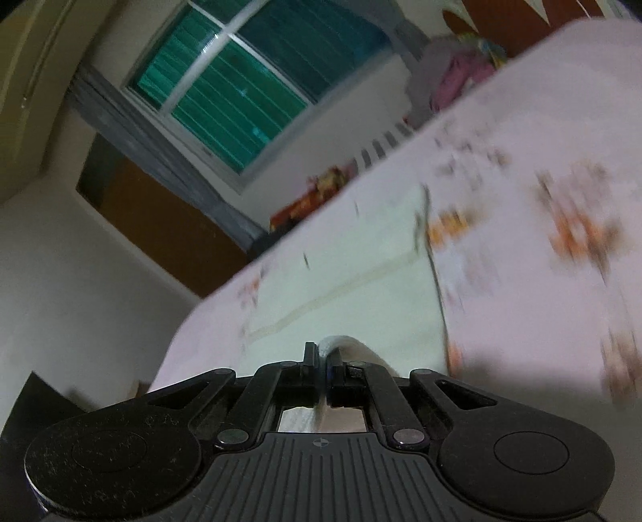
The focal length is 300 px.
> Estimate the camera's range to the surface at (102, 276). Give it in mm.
2218
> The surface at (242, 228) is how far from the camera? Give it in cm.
226
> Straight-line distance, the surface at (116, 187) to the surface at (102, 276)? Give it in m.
0.82
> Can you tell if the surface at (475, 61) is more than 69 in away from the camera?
no
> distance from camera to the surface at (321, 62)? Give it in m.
1.64
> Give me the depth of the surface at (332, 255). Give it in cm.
55
